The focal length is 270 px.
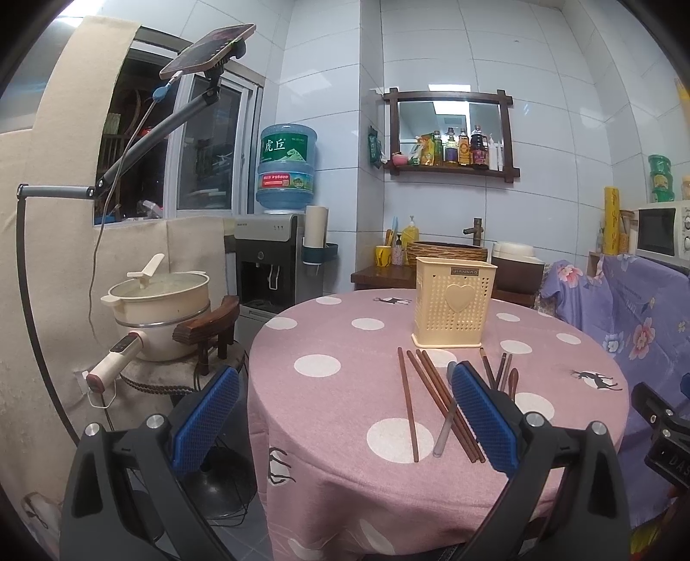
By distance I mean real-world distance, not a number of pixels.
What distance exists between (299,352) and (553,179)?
1.543 metres

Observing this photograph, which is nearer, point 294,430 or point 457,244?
point 294,430

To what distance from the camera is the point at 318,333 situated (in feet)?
1.678

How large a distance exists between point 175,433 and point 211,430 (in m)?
0.019

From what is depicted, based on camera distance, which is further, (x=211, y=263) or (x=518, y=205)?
(x=518, y=205)

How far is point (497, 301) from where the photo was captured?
75.5 cm

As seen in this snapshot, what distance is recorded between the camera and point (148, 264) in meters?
0.514

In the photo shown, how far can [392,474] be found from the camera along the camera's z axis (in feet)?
0.629

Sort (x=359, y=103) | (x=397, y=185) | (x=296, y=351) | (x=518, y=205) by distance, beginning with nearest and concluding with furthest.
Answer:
1. (x=296, y=351)
2. (x=359, y=103)
3. (x=518, y=205)
4. (x=397, y=185)

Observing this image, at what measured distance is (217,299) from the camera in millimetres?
1076

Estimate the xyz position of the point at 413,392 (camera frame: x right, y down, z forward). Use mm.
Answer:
(90, 135, 323)

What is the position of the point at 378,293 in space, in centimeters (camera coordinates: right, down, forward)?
(10.3, 1.0, 82.9)

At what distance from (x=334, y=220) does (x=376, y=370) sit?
36.87 inches

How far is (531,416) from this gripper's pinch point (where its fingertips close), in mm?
91

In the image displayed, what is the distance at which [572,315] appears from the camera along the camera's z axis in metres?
0.718

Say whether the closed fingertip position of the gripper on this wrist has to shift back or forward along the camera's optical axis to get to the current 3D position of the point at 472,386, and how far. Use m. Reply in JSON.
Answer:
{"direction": "back", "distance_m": 0.040}

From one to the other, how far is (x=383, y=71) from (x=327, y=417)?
183.9 centimetres

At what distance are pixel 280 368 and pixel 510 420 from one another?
1.148 ft

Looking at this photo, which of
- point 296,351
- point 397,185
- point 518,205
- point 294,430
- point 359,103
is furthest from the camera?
point 397,185

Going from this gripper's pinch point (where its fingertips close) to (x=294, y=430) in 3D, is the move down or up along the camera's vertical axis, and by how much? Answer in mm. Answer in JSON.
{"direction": "down", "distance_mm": 114}

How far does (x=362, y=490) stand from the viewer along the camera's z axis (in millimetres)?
183

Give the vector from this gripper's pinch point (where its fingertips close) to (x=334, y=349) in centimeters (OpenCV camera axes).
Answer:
(-1.8, 6.7, 31.4)

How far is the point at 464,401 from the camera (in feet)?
0.312

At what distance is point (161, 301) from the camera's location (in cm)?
46.0

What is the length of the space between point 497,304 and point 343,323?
0.500 meters

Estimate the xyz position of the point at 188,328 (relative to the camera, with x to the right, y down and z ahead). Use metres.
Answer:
(-0.304, 0.075, 0.445)

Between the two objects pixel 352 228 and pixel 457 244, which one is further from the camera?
pixel 457 244
